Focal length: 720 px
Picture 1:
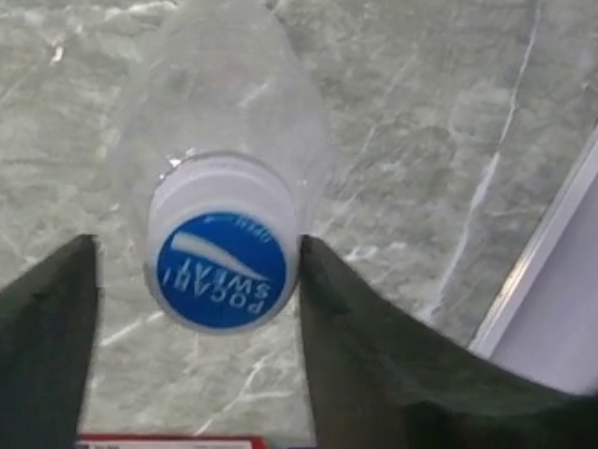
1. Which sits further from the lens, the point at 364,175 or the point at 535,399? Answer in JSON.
{"answer": "point at 364,175"}
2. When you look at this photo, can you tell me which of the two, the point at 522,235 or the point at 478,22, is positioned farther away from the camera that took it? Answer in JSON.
{"answer": "point at 522,235"}
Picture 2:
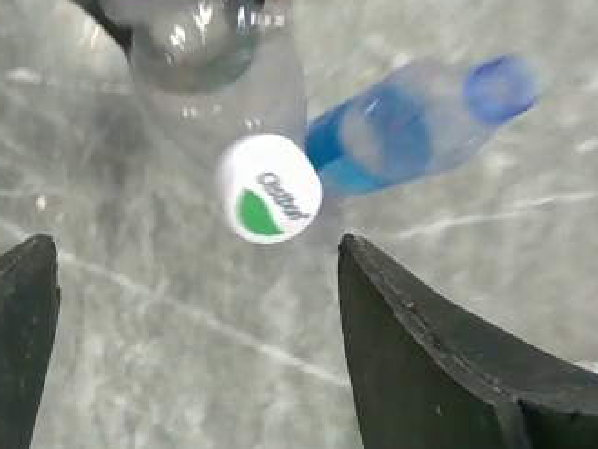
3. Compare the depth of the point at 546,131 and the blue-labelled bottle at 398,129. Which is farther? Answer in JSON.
{"answer": "point at 546,131"}
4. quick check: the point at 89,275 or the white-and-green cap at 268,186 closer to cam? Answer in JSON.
{"answer": "white-and-green cap at 268,186"}
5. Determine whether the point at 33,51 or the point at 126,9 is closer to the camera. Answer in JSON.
{"answer": "point at 126,9"}
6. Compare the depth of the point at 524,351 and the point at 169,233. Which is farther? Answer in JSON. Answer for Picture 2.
{"answer": "point at 169,233"}
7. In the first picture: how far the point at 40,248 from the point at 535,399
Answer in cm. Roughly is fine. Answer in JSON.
{"answer_cm": 32}
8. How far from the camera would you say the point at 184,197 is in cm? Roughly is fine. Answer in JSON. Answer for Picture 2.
{"answer_cm": 50}
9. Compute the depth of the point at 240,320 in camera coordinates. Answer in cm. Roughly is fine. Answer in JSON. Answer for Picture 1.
{"answer_cm": 13}
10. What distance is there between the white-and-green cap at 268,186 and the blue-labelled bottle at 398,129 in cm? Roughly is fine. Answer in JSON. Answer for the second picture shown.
{"answer_cm": 21}
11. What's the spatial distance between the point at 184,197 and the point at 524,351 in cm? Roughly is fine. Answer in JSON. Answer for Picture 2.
{"answer_cm": 43}
